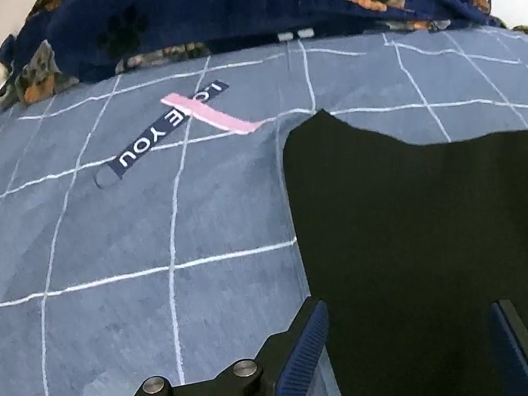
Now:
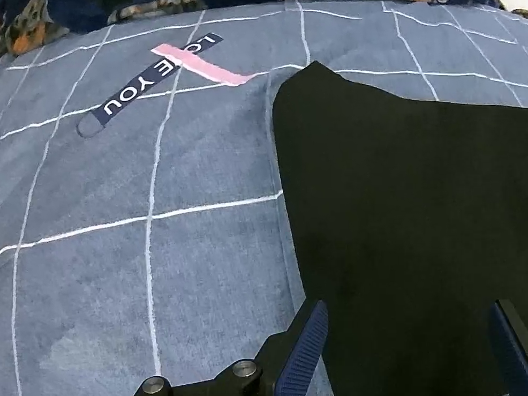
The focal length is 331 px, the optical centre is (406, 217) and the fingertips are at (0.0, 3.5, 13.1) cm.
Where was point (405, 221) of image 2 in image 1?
[418, 262]
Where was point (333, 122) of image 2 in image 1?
[343, 167]
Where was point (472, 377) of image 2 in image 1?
out of view
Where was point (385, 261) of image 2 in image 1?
[400, 303]
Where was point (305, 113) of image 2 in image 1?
[314, 161]
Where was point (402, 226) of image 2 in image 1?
[415, 267]
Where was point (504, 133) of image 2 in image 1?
[511, 159]
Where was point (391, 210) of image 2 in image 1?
[404, 252]
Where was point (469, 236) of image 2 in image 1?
[481, 271]
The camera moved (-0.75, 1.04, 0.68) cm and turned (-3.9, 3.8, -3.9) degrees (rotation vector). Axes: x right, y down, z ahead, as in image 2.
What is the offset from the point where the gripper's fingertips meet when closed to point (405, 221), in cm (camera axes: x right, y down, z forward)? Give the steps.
In image 1: (418, 262)
Lens distortion: small
With the camera's turn undone = (418, 262) rotated by (3.9, -3.8, 3.9) degrees = (394, 239)
Parallax in y = 239 - 221 = 18 px
Pixels from centre = 239 - 217 = 22 px
Depth = (focal length * move down - pixels from centre * move ahead) / parallax = (331 * 1.04 - 22 * 0.68) / 18 = (344.24 - 14.96) / 18 = 329.28 / 18 = 18.3 cm
Right of the camera = (x - centre x) * depth / focal length = (405 - 406) * 18.3 / 331 = -0.1 cm
Down from the camera = (y - centre y) * depth / focal length = (221 - 217) * 18.3 / 331 = 0.2 cm
Offset = (right, down, depth) - fingertips = (-0.1, 0.2, 18.3) - (0.0, 3.5, 13.1) = (-0.1, -3.3, 5.2) cm
If I closed now, would that point be between the fingertips? no
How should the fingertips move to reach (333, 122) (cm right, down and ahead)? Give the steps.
In image 1: (343, 167)
Lens distortion: too large to triangulate
Depth by eye: about 22.0 cm
Right of the camera: about -5.1 cm
Down from the camera: about -6.6 cm
Offset = (right, down, depth) - fingertips = (-5.1, -6.6, 22.0) - (0.0, 3.5, 13.1) = (-5.1, -10.1, 8.9) cm
If I closed now, would that point be between the fingertips? no
